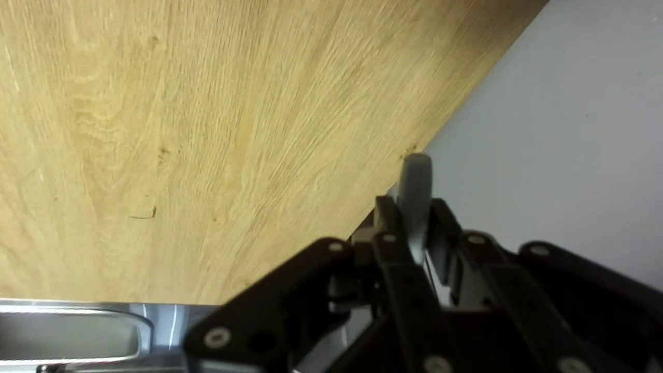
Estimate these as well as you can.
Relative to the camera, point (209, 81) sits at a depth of 12.1 inches.
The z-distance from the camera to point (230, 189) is 16.8 inches.
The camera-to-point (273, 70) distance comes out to 12.0 inches.
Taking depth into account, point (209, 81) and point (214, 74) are 0.3 inches apart.
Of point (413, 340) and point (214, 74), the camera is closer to point (413, 340).
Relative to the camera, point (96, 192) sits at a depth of 16.0 inches.
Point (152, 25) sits 10.4 inches from the camera.
